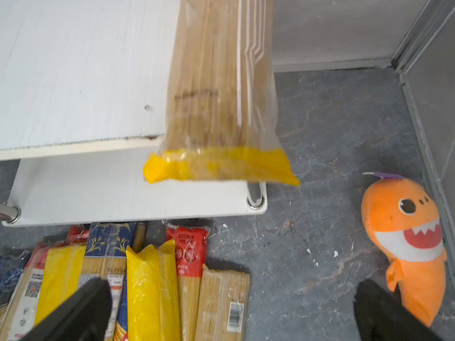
The white top board at (x=28, y=67), compared to the yellow-ended spaghetti bag at (x=154, y=312), appears on the left side in the image.
The vertical direction in the picture that takes the white top board at (x=28, y=67) to the yellow-ended spaghetti bag at (x=154, y=312) is down.
Pushing the white top board at (x=28, y=67) to the yellow-ended spaghetti bag at (x=154, y=312) moves it, in depth from the camera, farther
